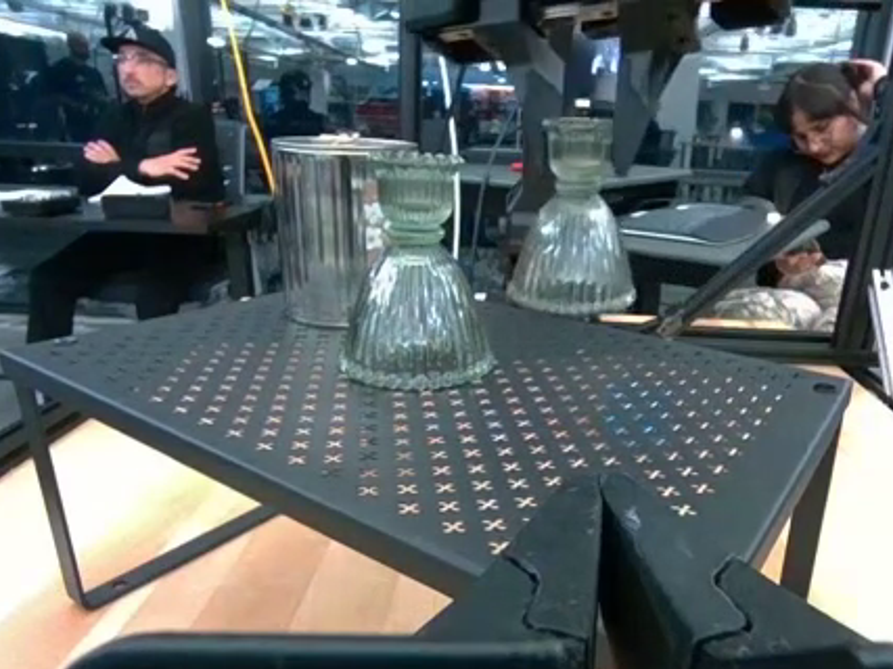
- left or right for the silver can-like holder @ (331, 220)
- I'd say left.
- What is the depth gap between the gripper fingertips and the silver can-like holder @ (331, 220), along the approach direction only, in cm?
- Roughly 25.2 centimeters ahead of the tips.
